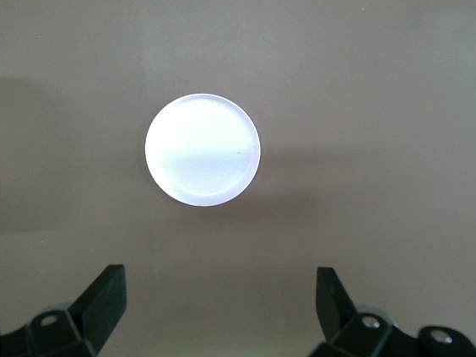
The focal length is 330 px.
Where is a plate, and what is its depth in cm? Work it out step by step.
Pixel: (202, 145)
Endpoints: (145, 149), (260, 149)
Size in the image = 260 - 145 = 115 px
True size: about 18.6 cm
Distance = focal length * true size / size in the image = 330 * 18.6 / 115 = 53.4 cm
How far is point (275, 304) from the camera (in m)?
0.601
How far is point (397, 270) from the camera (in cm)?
60.1
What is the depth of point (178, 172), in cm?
54.4
